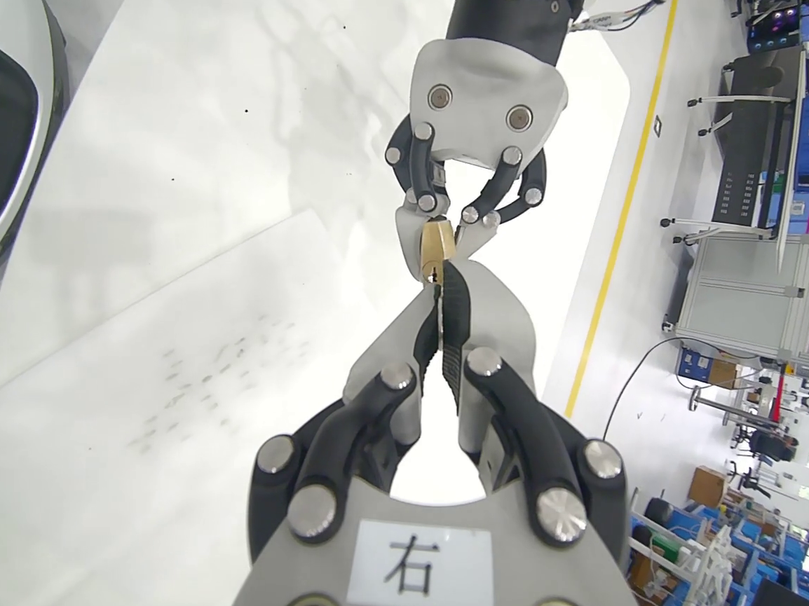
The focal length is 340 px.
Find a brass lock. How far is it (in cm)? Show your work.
Pixel: (437, 247)
Endpoints: (420, 251), (455, 251)
Apparent size = 455 - 420 = 35 px
Real size ≈ 2.0 cm
Depth = focal length * real size / apparent size = 340 * 2.0 / 35 = 19.4 cm
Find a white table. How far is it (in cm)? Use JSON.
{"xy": [184, 106], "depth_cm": 22.8}
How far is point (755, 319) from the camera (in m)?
2.38
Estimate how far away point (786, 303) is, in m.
2.26
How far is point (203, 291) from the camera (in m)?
0.25
